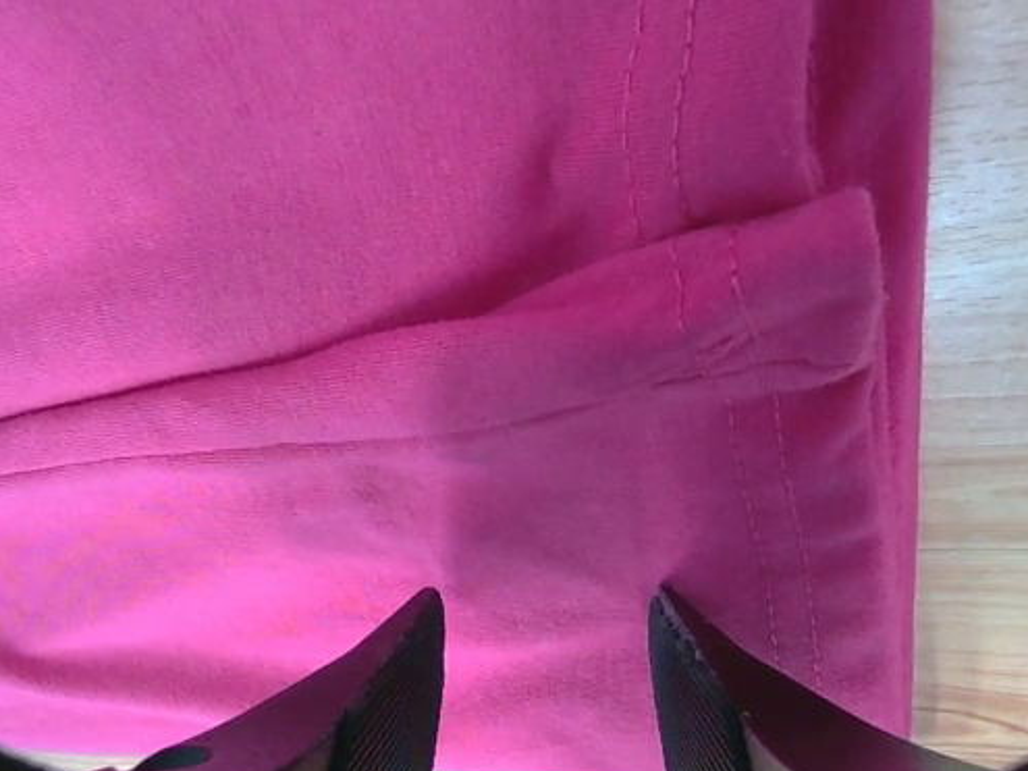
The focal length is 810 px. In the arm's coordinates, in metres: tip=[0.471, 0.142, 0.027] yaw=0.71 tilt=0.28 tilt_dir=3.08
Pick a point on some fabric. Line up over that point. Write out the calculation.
Fabric: at (310, 310)
Where the gripper would land: (548, 603)
Error right in the image ≈ -0.037 m
Error up in the image ≈ 0.055 m
Image right, in the arm's axes = (cos(yaw), sin(yaw)) = (cos(0.71), sin(0.71)) = (0.758, 0.652)
Image up, in the arm's axes = (-sin(yaw), cos(yaw)) = (-0.652, 0.758)
Move = error right × image right + error up × image up = -0.037 × (0.758, 0.652) + 0.055 × (-0.652, 0.758) = (-0.064, 0.018) m
New position = tip + move = (0.471, 0.142) + (-0.064, 0.018) = (0.407, 0.160) m
Length of the move = √((-0.064)² + 0.018²) = 0.066 m
Lined up before moving (within 0.02 m)? 0.066 ≥ 0.02, so no
